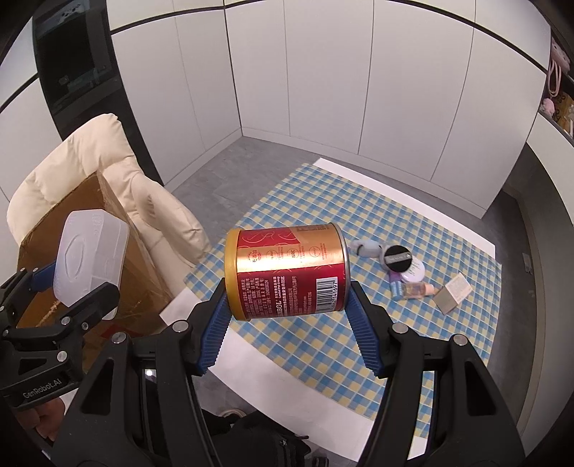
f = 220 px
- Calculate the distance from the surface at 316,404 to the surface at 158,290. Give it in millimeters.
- 303 mm
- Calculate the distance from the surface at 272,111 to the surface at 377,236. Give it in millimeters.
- 1217 mm
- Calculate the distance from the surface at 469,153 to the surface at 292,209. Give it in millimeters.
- 1052 mm
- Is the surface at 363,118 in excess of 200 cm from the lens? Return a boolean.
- false
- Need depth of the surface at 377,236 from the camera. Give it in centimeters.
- 41.4 cm
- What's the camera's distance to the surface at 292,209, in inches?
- 18.4 in
